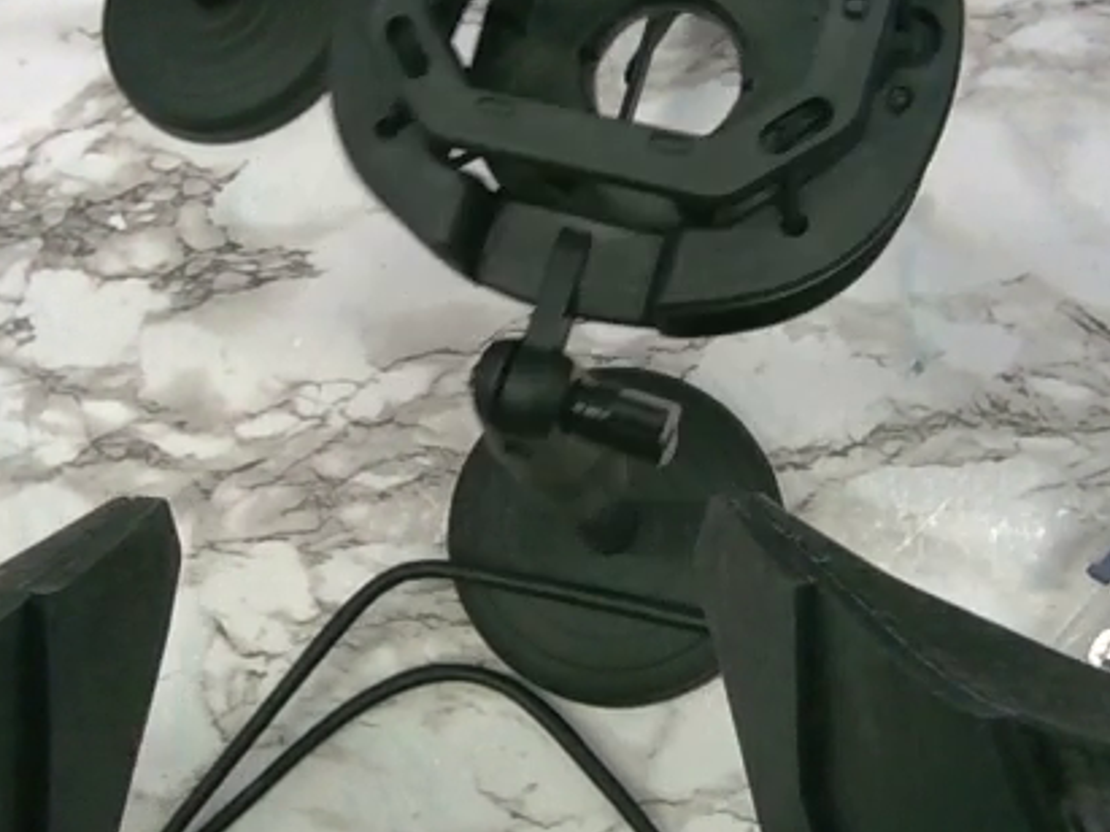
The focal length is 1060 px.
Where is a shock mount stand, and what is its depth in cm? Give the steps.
Position in the image: (584, 214)
Edges: (339, 23), (868, 264)
Size in pixels = √((868 − 339)² + (264 − 23)²) = 581 px
Real size ≈ 10.3 cm
Distance = focal length × real size / size in pixels = 1060 × 10.3 / 581 = 18.8 cm
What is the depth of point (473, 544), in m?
0.351
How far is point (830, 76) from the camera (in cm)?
17.0
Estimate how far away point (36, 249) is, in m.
0.431
